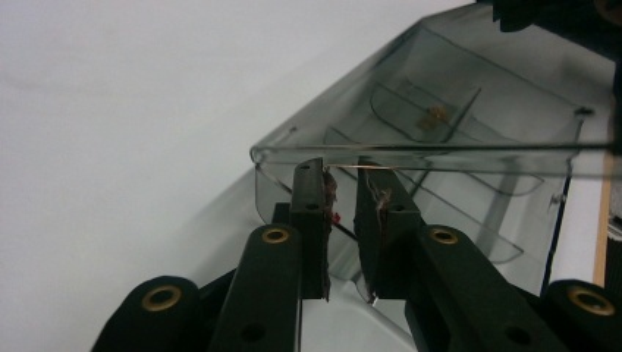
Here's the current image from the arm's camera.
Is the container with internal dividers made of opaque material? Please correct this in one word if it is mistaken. Transparent
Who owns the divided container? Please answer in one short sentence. The photo does not show who owns the container.
Depth reading at the point at 97,244? Use millimeters. A rough figure will do. 151 mm.
How much more distant than the point at 27,307 is the hinged lid at 411,110? Use millimeters. A rough figure will do. 110 mm.
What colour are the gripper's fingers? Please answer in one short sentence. The gripper's fingers are black.
Which is farther away in this picture, the point at 134,178 or the point at 527,140? The point at 527,140.
